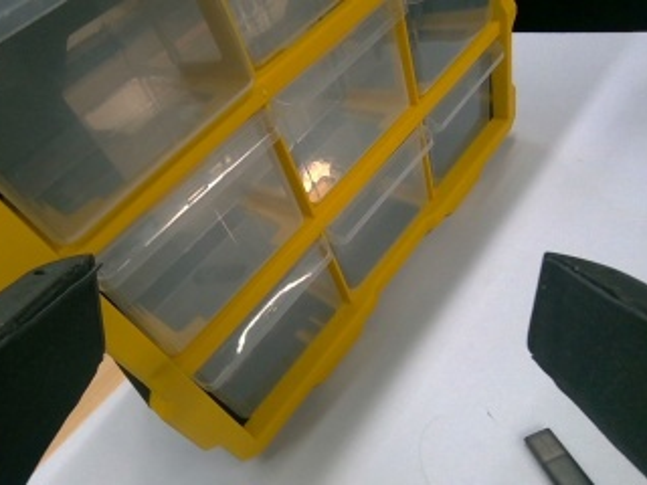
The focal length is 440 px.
The estimated depth of the drawer at (185, 257) from the camera is 0.217 metres.
The longest measurement of the drawer at (185, 257) is around 0.110 metres.
